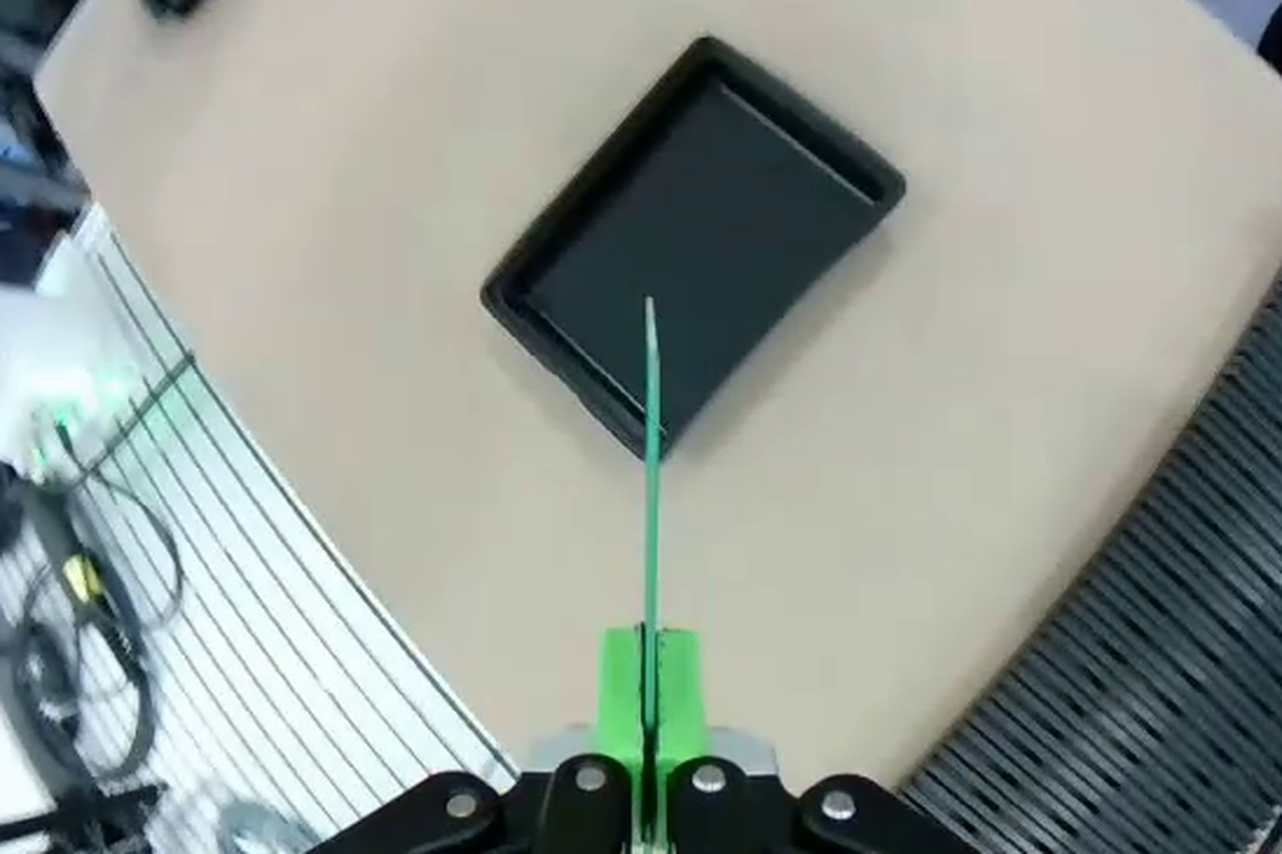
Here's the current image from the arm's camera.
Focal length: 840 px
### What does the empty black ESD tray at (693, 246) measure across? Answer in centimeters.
13.0

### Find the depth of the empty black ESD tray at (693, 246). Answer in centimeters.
43.8

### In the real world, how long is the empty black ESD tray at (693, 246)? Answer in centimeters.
19.1

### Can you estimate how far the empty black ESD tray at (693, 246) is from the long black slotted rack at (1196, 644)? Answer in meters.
0.337

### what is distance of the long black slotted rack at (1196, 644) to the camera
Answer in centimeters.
34.5

